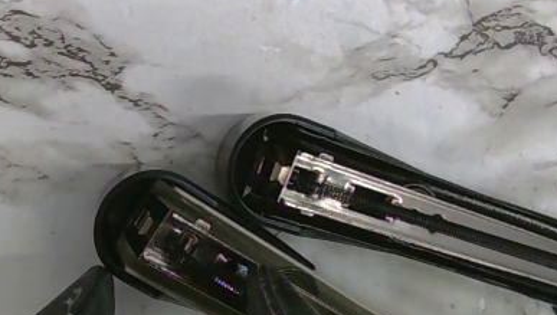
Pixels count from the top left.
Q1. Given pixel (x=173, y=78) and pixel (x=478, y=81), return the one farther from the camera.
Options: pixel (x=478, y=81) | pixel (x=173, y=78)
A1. pixel (x=478, y=81)

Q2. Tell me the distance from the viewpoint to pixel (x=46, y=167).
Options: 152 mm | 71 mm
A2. 152 mm

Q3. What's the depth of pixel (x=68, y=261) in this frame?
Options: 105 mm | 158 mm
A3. 158 mm

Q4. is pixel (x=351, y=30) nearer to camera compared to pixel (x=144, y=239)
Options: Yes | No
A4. No

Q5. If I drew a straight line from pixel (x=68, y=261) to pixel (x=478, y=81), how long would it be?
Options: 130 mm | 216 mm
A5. 130 mm

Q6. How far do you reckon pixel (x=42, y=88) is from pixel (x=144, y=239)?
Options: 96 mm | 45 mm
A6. 45 mm

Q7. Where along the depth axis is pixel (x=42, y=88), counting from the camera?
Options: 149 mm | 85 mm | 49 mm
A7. 149 mm

